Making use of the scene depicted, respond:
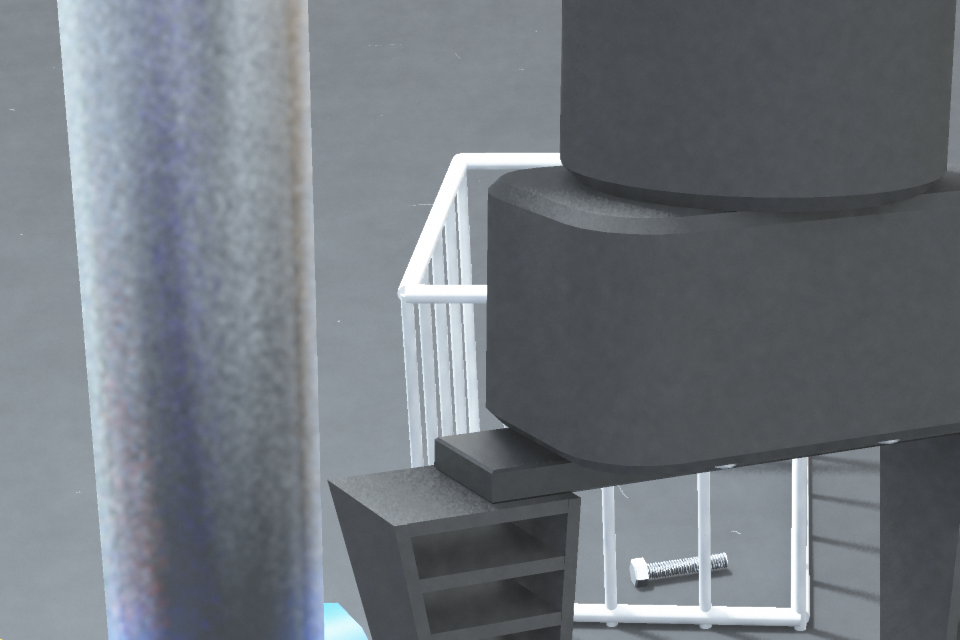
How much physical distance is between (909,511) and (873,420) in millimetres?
53

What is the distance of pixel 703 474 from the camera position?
1.11 meters

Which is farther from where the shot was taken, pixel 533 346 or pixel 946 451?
pixel 946 451

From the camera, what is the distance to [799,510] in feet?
3.66

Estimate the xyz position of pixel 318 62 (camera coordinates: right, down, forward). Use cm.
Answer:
(-14.2, -22.6, 208.5)

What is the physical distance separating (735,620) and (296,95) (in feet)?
1.93

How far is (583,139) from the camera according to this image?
40.3 cm

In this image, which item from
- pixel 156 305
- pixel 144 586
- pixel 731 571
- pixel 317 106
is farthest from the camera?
pixel 317 106

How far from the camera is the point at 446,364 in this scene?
1.22 m

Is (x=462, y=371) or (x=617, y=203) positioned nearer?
(x=617, y=203)

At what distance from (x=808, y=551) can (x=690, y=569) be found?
6.1 cm

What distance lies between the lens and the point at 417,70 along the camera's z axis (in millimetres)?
2047

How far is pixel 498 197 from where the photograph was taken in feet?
1.35

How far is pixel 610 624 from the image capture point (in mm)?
1152

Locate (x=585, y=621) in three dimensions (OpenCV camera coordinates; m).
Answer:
(0.051, 0.146, 1.153)

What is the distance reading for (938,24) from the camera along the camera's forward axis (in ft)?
1.29

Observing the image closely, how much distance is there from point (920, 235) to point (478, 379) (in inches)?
40.65
